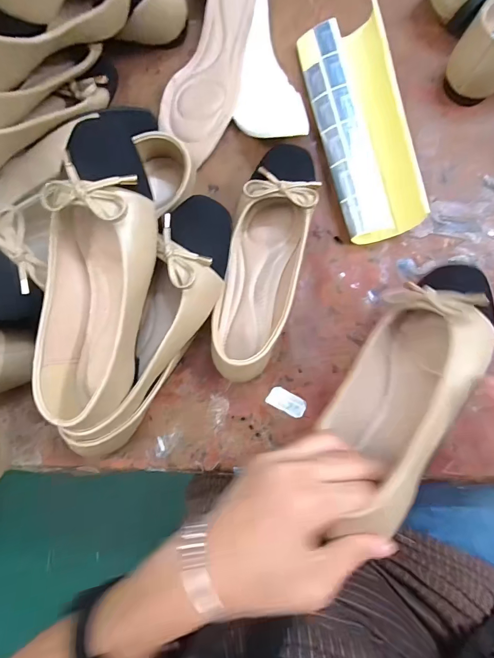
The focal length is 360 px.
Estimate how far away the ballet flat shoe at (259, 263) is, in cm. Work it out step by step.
Edge pixels: (292, 144), (234, 382)
Real size parallel to the image plane ≈ 24.5 cm
Apparent size = √((292 − 234)² + (382 − 144)²) = 245 px
Distance from the camera = focal length × real size / apparent size = 360 × 24.5 / 245 = 36.0 cm
